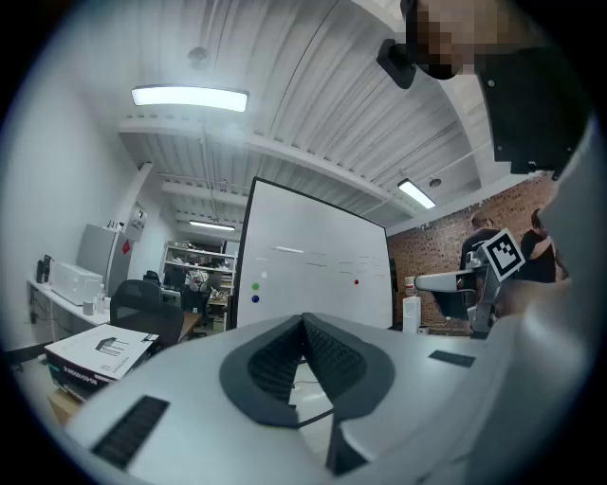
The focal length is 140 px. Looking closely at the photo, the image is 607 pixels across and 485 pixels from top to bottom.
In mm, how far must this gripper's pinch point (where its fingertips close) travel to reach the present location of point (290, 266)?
592

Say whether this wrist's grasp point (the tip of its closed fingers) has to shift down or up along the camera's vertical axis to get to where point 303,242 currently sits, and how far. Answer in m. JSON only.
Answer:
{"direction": "up", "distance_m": 0.049}

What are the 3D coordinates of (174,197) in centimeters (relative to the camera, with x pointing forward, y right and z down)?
(285.6, -332.3, -112.9)

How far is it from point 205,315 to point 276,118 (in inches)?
126.19

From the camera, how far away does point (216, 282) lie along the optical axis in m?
3.439

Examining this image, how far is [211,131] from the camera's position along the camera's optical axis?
51.94 inches

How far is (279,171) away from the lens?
2360 millimetres

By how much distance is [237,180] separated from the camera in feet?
8.303

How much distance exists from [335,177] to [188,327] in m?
2.654

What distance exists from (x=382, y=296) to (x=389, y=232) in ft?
11.508

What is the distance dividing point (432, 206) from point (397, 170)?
106.9cm

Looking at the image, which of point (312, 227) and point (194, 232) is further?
point (194, 232)

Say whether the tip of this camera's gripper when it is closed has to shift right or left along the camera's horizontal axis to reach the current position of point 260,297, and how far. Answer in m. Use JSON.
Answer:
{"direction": "left", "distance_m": 0.192}

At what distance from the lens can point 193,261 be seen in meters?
3.663

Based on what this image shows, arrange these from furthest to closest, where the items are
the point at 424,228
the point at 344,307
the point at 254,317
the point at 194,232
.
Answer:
1. the point at 194,232
2. the point at 424,228
3. the point at 344,307
4. the point at 254,317

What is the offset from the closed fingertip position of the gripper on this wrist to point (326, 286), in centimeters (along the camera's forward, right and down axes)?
(66.4, 12.5, 20.2)

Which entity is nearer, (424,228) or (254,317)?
(254,317)

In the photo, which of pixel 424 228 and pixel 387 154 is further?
pixel 424 228

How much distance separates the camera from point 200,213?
12.330ft

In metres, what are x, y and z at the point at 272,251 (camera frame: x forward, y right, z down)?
(0.666, -0.144, 0.049)

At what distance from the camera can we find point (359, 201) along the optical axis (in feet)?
10.566

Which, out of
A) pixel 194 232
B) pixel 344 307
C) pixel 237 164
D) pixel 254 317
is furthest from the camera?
pixel 194 232

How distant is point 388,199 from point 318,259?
2.733m

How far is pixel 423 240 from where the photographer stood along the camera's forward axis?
2962 millimetres

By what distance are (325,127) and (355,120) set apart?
0.388 m

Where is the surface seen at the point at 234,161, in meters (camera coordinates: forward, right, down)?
(2.066, -1.136, -1.330)

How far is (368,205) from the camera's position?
11.021 ft
